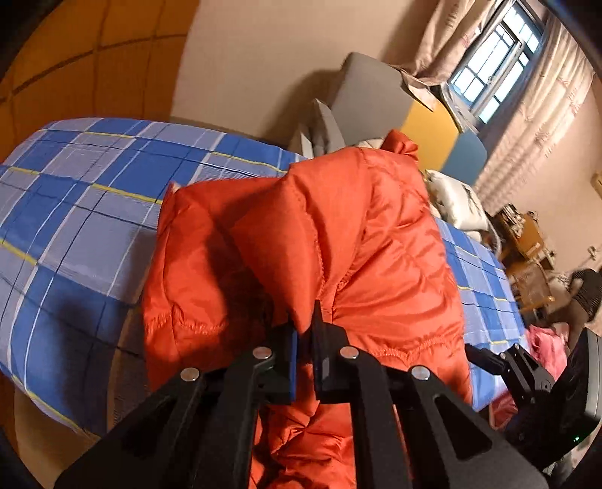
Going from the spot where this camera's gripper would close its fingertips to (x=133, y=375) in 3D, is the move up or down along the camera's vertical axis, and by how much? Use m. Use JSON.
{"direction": "down", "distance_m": 0.085}

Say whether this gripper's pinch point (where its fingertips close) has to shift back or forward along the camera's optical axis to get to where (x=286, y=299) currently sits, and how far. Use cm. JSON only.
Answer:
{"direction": "back", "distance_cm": 3.2}

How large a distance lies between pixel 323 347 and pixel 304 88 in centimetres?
149.2

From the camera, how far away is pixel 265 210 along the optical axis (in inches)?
4.37

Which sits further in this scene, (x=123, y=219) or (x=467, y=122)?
(x=467, y=122)

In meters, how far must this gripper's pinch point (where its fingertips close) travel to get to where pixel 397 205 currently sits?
0.096

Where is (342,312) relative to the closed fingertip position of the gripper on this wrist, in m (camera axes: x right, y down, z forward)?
(0.026, 0.002, 0.006)

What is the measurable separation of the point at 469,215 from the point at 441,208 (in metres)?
0.190

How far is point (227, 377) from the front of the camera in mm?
63

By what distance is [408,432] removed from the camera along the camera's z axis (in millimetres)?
50

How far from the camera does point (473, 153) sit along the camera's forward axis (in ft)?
3.700

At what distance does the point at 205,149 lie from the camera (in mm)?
396

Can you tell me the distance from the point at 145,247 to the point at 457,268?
69.2 centimetres

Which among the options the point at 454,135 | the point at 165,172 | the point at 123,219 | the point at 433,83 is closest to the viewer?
the point at 123,219

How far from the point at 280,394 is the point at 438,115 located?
4.755 feet

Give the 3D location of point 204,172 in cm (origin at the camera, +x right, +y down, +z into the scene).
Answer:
(-16.5, -13.6, 35.7)

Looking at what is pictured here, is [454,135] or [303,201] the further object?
[454,135]

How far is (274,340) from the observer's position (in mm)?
87

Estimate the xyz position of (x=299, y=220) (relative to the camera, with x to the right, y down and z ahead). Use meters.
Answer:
(-0.001, -0.015, 0.111)

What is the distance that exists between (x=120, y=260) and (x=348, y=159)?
272 millimetres

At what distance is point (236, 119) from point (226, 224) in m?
1.524

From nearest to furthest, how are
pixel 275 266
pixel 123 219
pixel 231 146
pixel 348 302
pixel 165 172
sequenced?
pixel 275 266 < pixel 348 302 < pixel 123 219 < pixel 165 172 < pixel 231 146

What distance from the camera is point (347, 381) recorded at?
0.225ft

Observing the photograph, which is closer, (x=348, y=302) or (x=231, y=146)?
(x=348, y=302)

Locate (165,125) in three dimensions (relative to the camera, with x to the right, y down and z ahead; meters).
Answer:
(-0.304, -0.284, 0.401)

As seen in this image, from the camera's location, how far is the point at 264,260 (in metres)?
0.106

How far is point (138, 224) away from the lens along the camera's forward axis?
256mm
